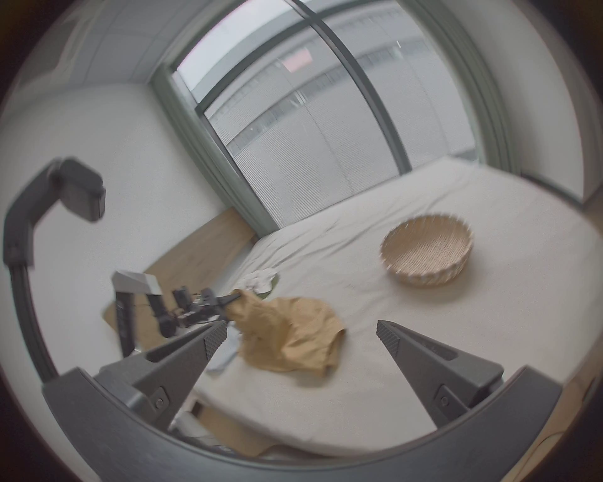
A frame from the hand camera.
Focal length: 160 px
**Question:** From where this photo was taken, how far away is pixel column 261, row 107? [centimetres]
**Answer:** ~119.7 cm

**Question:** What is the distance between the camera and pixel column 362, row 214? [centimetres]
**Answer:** ~92.6 cm

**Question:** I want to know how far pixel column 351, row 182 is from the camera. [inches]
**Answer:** ~53.8 in

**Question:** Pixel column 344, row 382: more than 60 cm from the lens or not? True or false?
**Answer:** false

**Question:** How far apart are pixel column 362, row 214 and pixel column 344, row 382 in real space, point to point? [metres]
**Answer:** ~0.842 m

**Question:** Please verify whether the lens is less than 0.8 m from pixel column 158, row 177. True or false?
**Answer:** false

